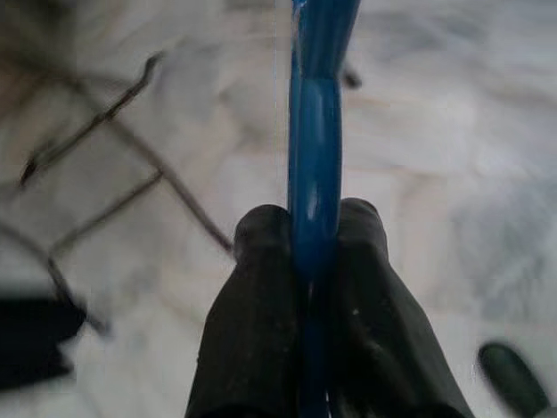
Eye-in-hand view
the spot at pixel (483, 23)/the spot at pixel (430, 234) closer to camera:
The spot at pixel (430, 234).
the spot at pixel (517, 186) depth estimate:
24.5 inches.
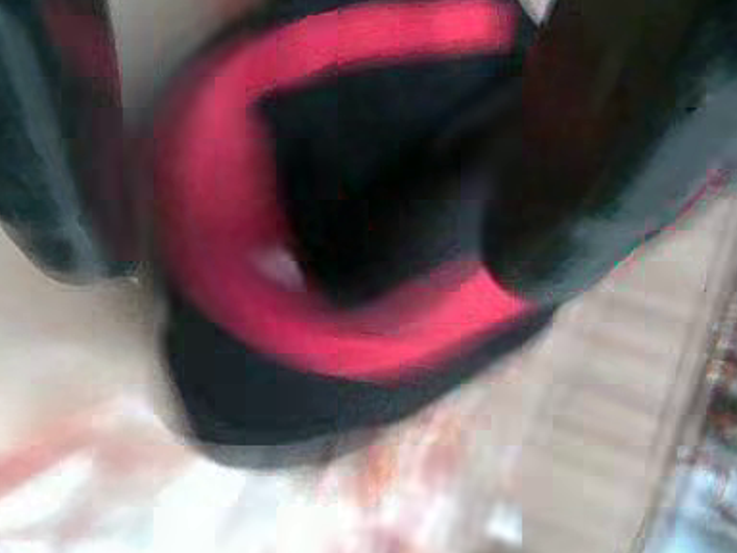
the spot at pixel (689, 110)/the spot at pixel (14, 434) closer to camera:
The spot at pixel (689, 110).
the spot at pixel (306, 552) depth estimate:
13.5 inches.
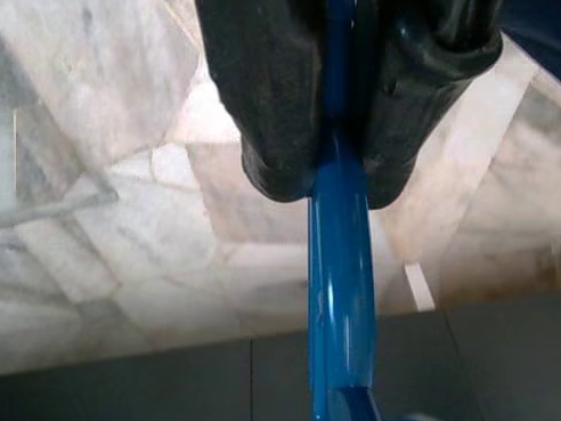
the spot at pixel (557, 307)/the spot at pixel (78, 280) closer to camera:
The spot at pixel (557, 307).
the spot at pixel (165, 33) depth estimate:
29.8 inches.
